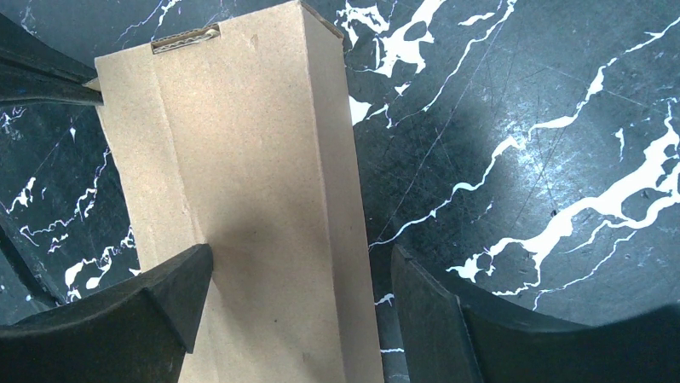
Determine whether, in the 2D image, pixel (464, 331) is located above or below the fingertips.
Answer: below
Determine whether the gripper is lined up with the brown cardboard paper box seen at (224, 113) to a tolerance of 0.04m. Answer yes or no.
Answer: no
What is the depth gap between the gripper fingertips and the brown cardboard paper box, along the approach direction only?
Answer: approximately 0.027m
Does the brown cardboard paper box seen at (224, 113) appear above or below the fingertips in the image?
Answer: above
